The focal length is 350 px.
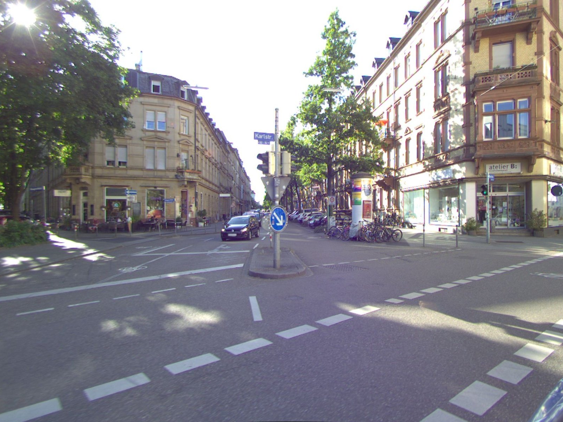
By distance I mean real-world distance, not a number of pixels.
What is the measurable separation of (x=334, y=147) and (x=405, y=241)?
422 inches

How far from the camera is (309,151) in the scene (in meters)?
26.6

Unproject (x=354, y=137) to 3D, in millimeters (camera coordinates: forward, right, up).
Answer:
(31926, 6725, 6536)

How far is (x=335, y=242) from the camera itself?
1907 cm

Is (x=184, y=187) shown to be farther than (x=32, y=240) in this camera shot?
Yes

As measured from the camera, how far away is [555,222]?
20860 millimetres

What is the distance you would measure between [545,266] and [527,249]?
18.8 feet

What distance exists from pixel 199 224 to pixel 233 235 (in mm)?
16870

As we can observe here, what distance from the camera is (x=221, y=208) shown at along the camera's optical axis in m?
58.9

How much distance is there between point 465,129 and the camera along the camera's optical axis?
70.6 ft

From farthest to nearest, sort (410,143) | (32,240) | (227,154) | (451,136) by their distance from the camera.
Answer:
(227,154), (410,143), (451,136), (32,240)

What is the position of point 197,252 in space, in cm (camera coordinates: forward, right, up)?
(1407, -336, -160)

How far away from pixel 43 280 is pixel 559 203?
28427mm

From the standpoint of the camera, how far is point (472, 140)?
836 inches

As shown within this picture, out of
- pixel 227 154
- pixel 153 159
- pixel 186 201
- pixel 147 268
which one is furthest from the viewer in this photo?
pixel 227 154

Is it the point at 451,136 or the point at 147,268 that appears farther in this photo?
the point at 451,136

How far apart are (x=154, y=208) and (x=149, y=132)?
8701mm

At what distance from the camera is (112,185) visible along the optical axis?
1277 inches

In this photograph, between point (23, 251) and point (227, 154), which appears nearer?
point (23, 251)

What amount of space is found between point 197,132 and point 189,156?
159 inches

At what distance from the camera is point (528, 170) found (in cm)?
2005

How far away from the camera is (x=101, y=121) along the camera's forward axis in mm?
19876

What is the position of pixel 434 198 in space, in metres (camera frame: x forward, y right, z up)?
(26.15, 11.61, 0.95)
